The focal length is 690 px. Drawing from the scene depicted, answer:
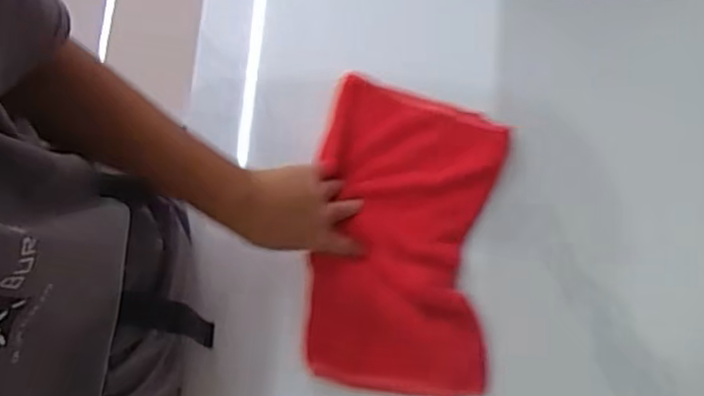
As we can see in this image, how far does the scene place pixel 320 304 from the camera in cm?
65.1

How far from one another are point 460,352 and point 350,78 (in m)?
0.292

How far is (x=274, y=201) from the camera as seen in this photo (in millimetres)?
588

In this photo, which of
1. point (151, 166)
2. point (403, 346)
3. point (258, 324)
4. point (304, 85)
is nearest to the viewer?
point (151, 166)

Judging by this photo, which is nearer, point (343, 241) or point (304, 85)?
point (343, 241)

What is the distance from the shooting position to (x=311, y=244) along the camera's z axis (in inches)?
24.40

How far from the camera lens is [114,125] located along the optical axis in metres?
0.538

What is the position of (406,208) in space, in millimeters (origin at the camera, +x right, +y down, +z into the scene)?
(54, 10, 687)

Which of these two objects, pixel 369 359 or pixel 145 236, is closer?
pixel 145 236

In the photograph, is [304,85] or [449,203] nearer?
[449,203]

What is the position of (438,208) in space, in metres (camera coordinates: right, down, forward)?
(0.085, 0.010, 0.684)

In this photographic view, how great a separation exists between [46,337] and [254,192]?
228 mm

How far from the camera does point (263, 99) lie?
0.765 m

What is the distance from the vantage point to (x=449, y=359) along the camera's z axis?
0.646 m

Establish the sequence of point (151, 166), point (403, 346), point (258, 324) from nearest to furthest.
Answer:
point (151, 166), point (403, 346), point (258, 324)

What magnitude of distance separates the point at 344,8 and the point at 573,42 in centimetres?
24.8

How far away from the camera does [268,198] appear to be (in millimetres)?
586

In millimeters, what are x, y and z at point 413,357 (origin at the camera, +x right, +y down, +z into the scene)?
(57, 148, 646)

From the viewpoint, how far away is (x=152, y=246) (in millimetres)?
572

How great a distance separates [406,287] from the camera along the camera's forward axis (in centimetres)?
66.1

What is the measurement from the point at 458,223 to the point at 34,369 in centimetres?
41.5

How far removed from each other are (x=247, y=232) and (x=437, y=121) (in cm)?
23.6

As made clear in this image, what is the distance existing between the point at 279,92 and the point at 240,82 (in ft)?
0.154
